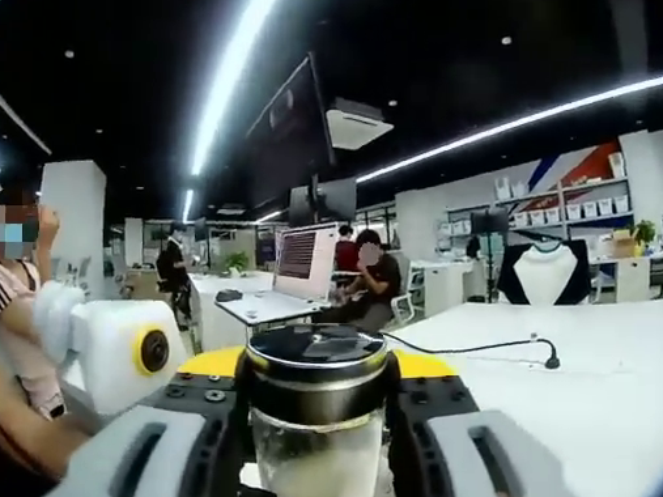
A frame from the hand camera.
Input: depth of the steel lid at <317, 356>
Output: That's 0.091 m.
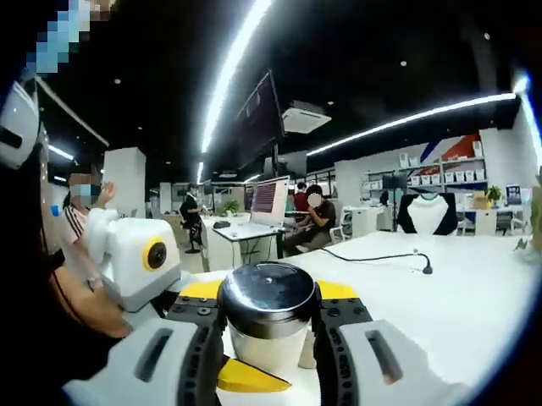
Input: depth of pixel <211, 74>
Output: That's 1.890 m.
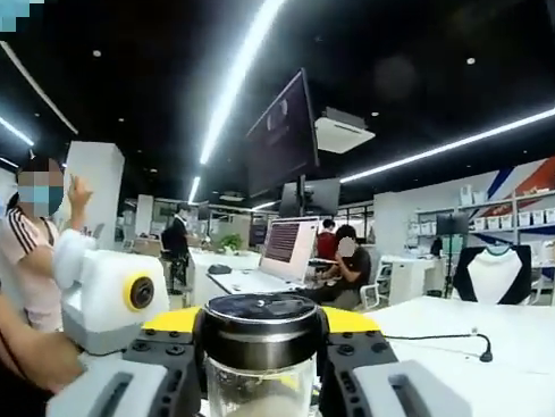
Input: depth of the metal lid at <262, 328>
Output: That's 0.081 m.
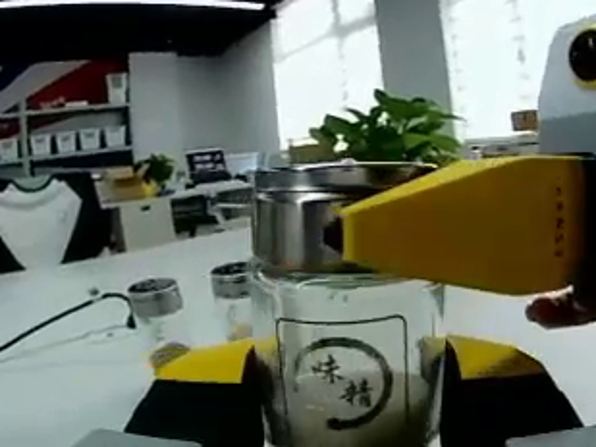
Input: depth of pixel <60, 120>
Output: That's 4.225 m.
